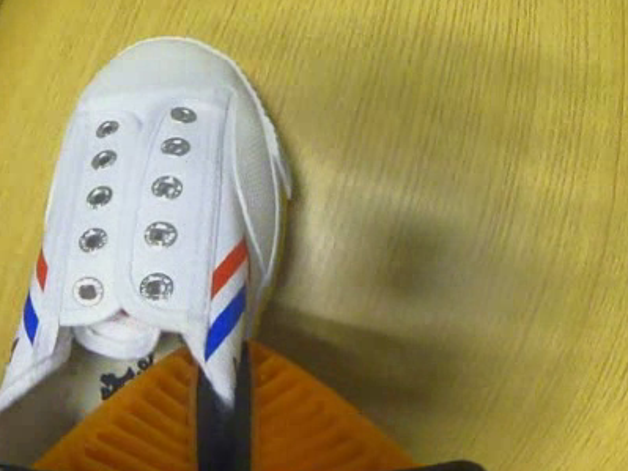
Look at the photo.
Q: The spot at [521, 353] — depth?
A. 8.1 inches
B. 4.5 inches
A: A. 8.1 inches
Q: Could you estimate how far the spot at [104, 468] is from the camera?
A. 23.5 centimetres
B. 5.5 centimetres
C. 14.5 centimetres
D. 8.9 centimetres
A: D. 8.9 centimetres
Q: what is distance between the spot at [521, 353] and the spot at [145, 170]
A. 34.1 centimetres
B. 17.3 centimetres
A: B. 17.3 centimetres
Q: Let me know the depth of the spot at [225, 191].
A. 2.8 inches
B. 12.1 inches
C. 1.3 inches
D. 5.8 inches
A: D. 5.8 inches
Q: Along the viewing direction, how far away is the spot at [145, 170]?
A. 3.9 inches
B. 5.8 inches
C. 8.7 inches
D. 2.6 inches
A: B. 5.8 inches
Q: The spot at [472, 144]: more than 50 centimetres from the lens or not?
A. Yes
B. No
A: B. No
